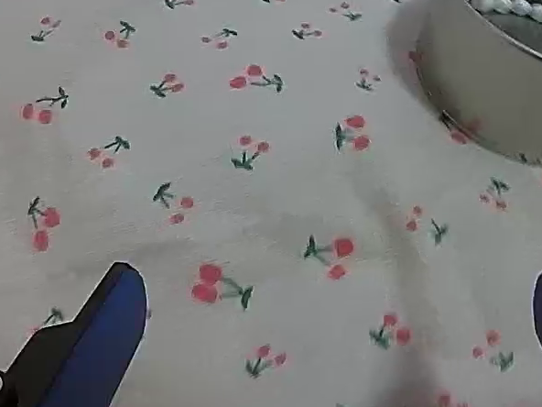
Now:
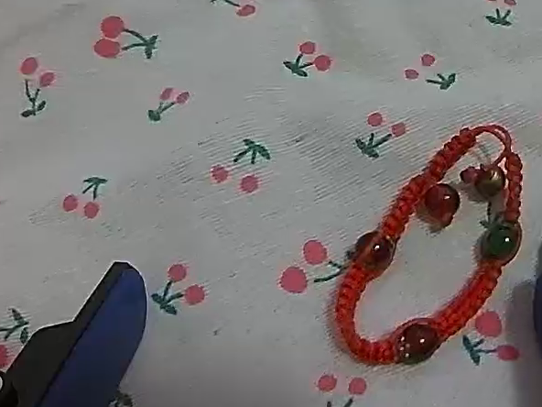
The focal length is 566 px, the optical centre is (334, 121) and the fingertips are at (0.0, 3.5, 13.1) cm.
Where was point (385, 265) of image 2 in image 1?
out of view
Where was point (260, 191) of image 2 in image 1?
out of view
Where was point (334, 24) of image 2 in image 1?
[414, 295]
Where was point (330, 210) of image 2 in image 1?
out of view
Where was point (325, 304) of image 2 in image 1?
out of view
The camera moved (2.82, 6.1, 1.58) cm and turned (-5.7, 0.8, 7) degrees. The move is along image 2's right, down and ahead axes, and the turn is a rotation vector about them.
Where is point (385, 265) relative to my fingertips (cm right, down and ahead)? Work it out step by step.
In image 1: out of view, so can't triangulate
Depth by eye ≈ 11.9 cm
Right of the camera = (x − centre x) × depth ÷ focal length = (385 − 334) × 11.9 ÷ 566 = 1.1 cm
Down from the camera = (y − centre y) × depth ÷ focal length = (265 − 121) × 11.9 ÷ 566 = 3.0 cm
Offset = (right, down, depth) − fingertips = (1.1, 3.0, 11.9) − (0.0, 3.5, 13.1) = (1.1, -0.5, -1.2) cm
If I closed now, would that point be between the fingertips? yes
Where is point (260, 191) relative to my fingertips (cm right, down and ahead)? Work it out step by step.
In image 1: out of view, so can't triangulate
Depth by eye ≈ 12.9 cm
Right of the camera = (x − centre x) × depth ÷ focal length = (260 − 334) × 12.9 ÷ 566 = -1.7 cm
Down from the camera = (y − centre y) × depth ÷ focal length = (191 − 121) × 12.9 ÷ 566 = 1.6 cm
Offset = (right, down, depth) − fingertips = (-1.7, 1.6, 12.9) − (0.0, 3.5, 13.1) = (-1.7, -1.9, -0.2) cm
If I closed now, would that point be between the fingertips? no
